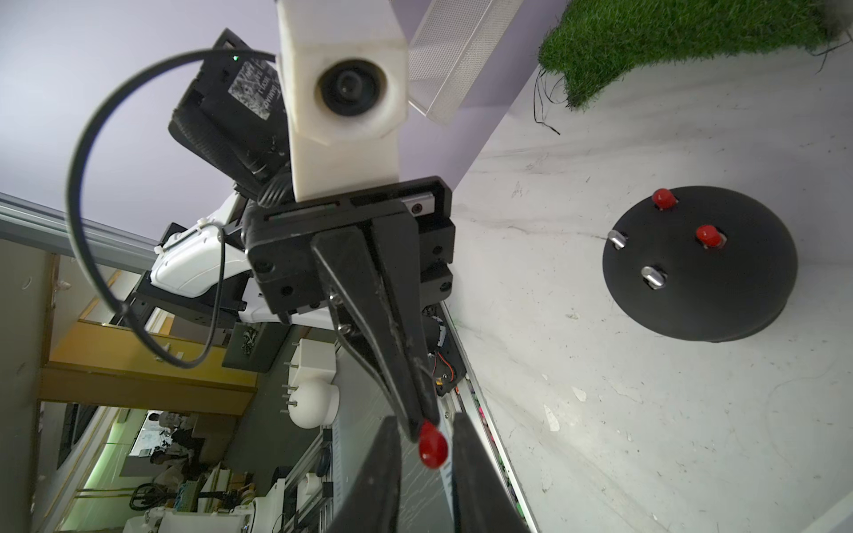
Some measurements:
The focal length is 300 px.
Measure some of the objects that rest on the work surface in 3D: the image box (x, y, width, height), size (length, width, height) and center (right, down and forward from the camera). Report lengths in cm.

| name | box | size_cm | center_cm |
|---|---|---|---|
| round black disc | [602, 186, 195, 156] | [10.4, 9.3, 11.9] | [22.4, 0.9, 24.7] |

